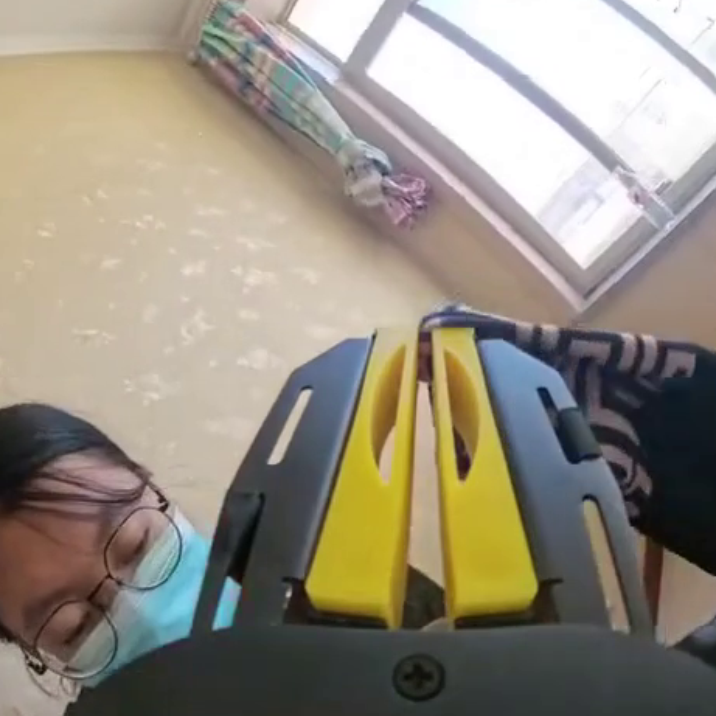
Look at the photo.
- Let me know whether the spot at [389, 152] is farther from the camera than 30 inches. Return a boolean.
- true
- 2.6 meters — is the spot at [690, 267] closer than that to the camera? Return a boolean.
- true
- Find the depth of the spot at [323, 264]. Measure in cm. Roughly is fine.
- ~132 centimeters
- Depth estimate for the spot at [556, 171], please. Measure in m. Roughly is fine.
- ~1.35 meters
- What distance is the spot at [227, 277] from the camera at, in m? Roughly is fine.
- ~1.08 meters
